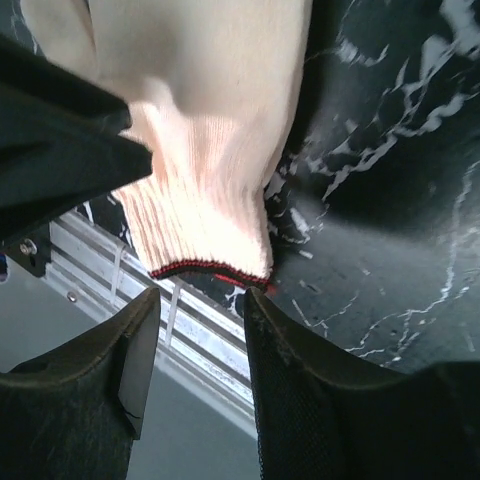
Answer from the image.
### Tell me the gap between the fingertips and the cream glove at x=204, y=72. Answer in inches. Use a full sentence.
The gap between the jaw tips and the cream glove at x=204, y=72 is about 3.4 inches.

